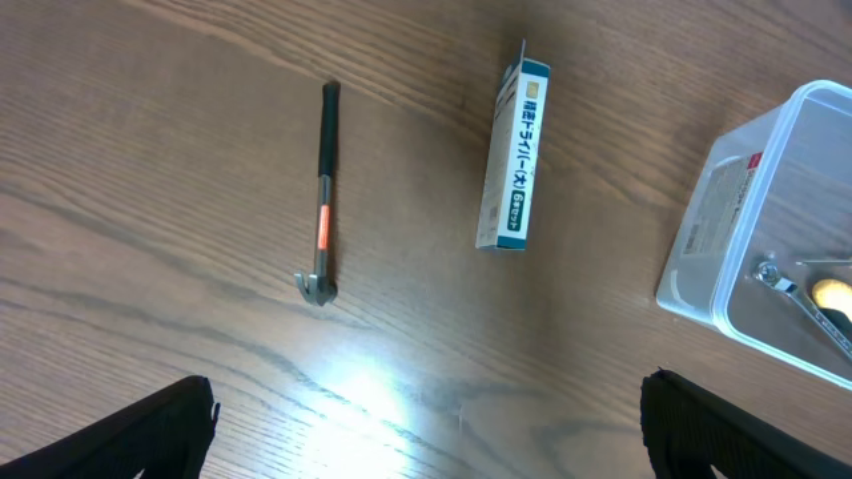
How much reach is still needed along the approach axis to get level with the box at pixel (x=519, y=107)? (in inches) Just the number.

9.4

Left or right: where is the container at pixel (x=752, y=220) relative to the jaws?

right

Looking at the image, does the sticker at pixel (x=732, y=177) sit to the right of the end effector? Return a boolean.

true

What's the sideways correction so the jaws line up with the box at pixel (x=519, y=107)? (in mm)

right by 63

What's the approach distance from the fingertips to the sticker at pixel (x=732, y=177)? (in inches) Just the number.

9.7

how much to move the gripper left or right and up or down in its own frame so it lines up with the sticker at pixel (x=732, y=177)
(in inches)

right by 9.2; down by 1.2

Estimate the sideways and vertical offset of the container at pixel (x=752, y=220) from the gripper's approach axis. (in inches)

right by 8.5; down by 1.6

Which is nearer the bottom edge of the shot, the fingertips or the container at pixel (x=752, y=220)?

the fingertips

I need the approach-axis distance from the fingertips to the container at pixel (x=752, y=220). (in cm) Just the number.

19.0

